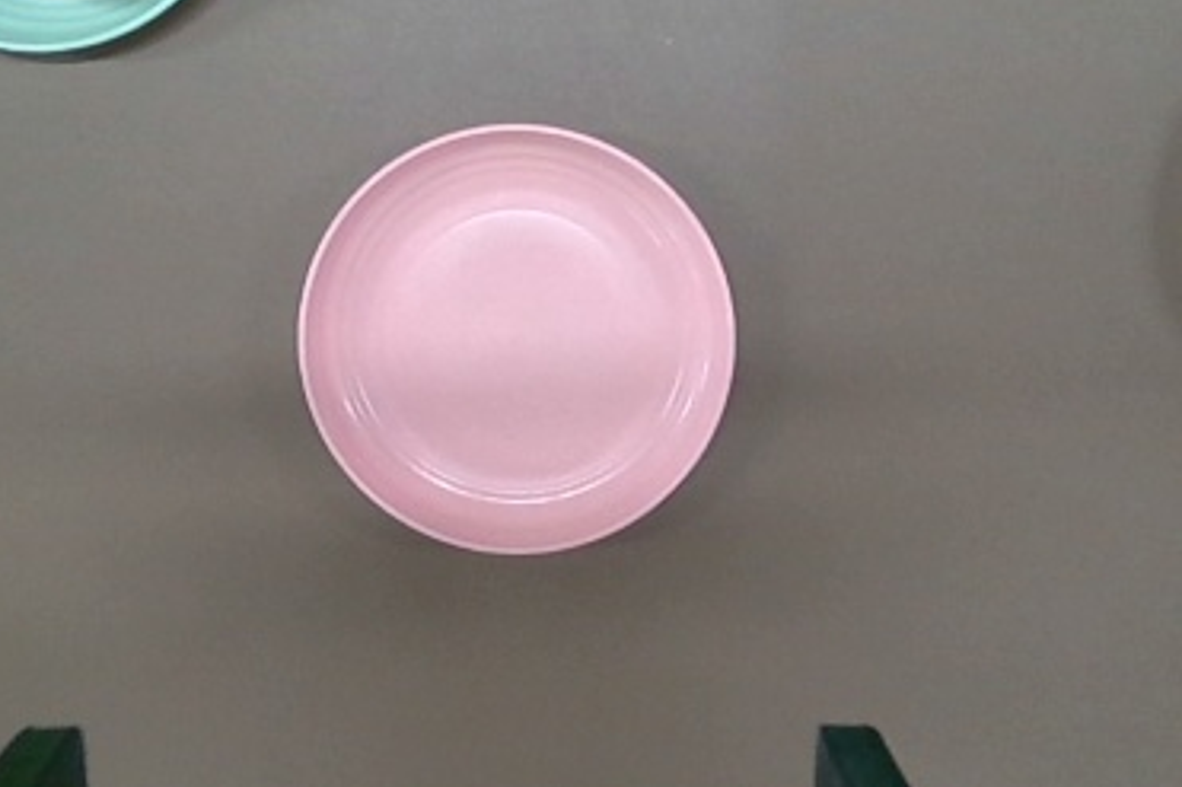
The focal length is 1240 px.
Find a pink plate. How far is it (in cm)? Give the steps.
Location: (517, 320)
Opposite edges: (301, 339), (734, 339)
Span in pixels = 734 - 301 = 433 px
True span ≈ 19.5 cm
Depth = focal length * true span / span in pixels = 1240 * 19.5 / 433 = 55.8 cm
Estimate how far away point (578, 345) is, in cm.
58.0
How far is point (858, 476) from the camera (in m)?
0.59
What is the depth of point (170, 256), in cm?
58.0
